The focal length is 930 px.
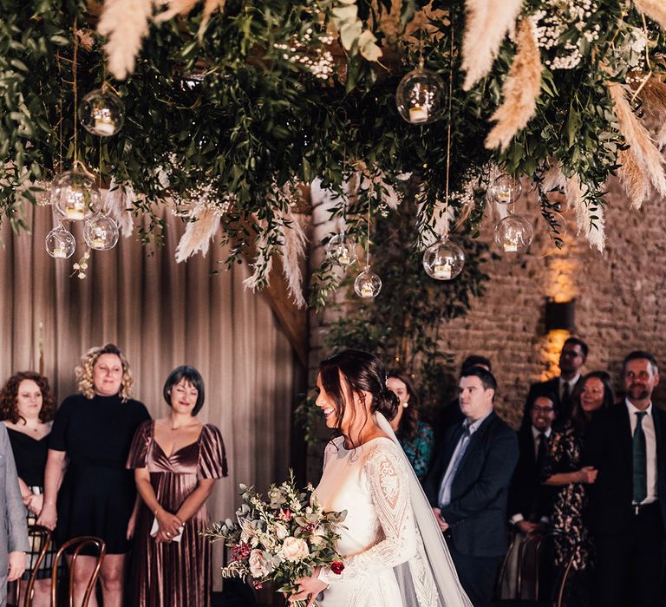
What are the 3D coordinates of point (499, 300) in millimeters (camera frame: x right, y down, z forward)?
(1372, -25, 7637)

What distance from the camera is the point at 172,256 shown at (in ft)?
22.5

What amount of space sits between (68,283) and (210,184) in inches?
126

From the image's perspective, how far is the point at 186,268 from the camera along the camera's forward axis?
22.6 feet

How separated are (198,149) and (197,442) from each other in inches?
94.4

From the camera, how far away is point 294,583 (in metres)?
2.89

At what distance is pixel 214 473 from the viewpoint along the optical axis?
518 centimetres

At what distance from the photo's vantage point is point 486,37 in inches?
79.0

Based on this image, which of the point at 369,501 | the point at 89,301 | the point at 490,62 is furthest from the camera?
the point at 89,301

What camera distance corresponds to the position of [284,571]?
288cm

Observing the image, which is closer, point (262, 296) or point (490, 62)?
point (490, 62)

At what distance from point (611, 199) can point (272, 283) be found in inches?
129

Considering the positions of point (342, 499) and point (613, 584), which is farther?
point (613, 584)

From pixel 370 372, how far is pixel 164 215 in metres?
3.83

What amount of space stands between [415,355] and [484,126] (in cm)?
381

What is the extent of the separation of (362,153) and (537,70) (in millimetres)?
1277

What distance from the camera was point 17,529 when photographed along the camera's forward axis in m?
3.91

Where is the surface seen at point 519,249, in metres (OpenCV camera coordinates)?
(0.66, -0.19, 3.27)

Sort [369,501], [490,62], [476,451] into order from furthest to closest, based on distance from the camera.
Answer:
[476,451], [369,501], [490,62]

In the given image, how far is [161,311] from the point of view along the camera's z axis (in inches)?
268

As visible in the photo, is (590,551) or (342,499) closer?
(342,499)

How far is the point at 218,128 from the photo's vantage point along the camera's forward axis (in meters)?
3.22

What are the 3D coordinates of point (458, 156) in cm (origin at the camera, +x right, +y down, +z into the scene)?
(47, -55, 348)
